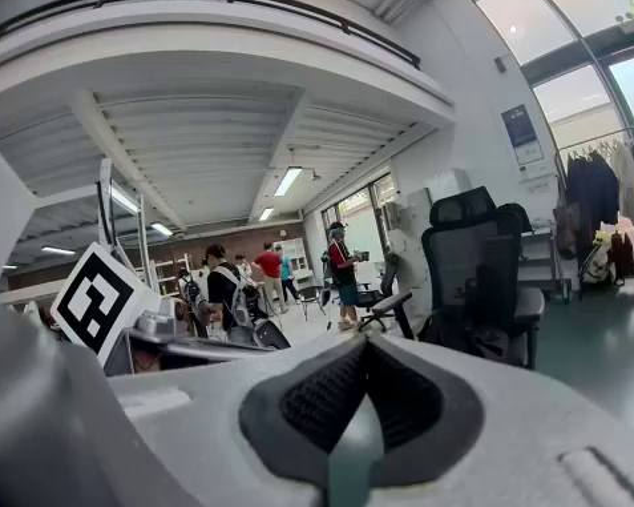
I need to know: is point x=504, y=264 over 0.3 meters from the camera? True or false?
True.
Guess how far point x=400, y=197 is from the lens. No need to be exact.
About 2.7 meters.
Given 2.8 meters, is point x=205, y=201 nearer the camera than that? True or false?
False.
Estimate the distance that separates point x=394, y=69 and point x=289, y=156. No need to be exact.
About 1.9 meters.
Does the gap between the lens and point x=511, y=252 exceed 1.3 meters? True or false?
False.
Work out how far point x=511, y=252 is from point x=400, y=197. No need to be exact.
About 2.2 meters.
